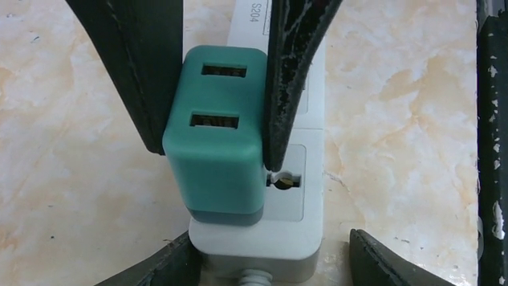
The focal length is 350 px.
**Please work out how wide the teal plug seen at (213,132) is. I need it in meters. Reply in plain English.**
To fit around the teal plug seen at (213,132), the fingers should spread 0.024 m.

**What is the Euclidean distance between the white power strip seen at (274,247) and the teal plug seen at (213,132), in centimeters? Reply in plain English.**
The white power strip seen at (274,247) and the teal plug seen at (213,132) sit about 4.9 cm from each other.

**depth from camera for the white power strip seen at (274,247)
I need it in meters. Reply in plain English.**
The distance from the camera to the white power strip seen at (274,247) is 0.120 m.

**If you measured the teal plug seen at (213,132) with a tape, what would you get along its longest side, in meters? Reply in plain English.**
In the real world, the longest dimension of the teal plug seen at (213,132) is about 0.055 m.

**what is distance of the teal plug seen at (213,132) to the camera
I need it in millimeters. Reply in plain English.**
From the viewpoint of this photo, the teal plug seen at (213,132) is 87 mm away.

